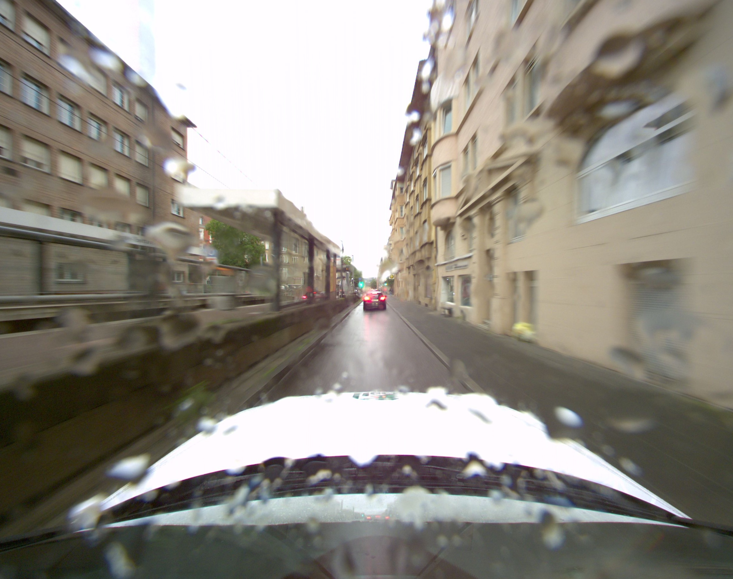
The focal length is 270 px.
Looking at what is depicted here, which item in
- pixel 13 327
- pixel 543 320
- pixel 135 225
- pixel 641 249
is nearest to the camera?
pixel 641 249

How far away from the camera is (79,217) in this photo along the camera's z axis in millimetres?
17698

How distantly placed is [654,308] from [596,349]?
121 centimetres

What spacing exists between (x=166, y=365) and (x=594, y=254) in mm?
6948

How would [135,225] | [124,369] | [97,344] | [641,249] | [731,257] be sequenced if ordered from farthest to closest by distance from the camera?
[135,225]
[641,249]
[731,257]
[97,344]
[124,369]

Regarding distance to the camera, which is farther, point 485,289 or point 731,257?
point 485,289

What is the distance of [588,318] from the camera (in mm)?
5409

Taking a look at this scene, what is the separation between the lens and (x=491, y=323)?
9.43 m

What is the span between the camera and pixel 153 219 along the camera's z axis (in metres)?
2.80

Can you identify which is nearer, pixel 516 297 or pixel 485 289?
pixel 516 297

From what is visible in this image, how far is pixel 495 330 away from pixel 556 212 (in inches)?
165

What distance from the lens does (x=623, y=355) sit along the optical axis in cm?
478

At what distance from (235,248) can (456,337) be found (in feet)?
156

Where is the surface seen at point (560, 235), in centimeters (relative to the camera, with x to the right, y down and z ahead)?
(427, -117, 619)

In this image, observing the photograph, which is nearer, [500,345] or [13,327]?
[500,345]

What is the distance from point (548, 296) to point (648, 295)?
2160 millimetres

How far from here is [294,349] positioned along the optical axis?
6371 millimetres

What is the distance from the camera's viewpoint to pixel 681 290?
3.75 metres

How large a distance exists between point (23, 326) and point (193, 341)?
33.5ft

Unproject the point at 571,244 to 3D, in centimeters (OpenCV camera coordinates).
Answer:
(427, -92, 587)

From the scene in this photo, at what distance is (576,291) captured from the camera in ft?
18.8

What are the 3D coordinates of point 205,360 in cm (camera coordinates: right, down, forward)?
(-200, 86, 330)

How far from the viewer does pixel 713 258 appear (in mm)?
3409
